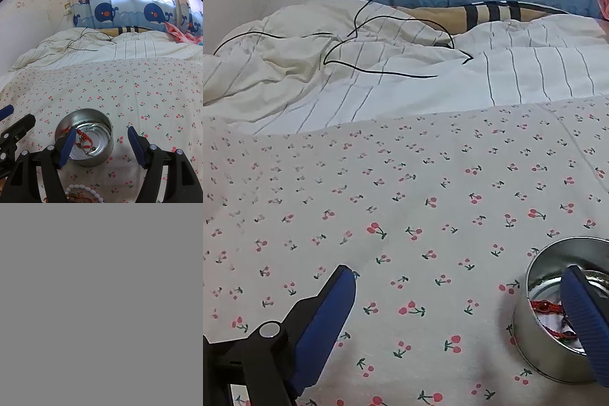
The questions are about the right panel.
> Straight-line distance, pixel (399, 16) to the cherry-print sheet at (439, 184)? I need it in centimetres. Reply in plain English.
Looks like 68.7cm.
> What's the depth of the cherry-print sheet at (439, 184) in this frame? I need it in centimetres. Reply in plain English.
Around 32.2cm.
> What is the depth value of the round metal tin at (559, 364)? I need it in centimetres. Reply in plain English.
The depth is 14.2cm.
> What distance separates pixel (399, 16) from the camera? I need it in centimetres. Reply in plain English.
About 75.8cm from the camera.
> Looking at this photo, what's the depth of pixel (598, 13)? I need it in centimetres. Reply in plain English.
Looks like 71.3cm.
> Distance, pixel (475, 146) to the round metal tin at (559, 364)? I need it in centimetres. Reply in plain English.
Estimated: 28.0cm.
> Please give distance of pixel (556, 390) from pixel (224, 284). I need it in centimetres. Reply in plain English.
Roughly 29.4cm.
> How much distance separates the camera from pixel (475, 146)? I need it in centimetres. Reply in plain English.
I'd say 36.5cm.
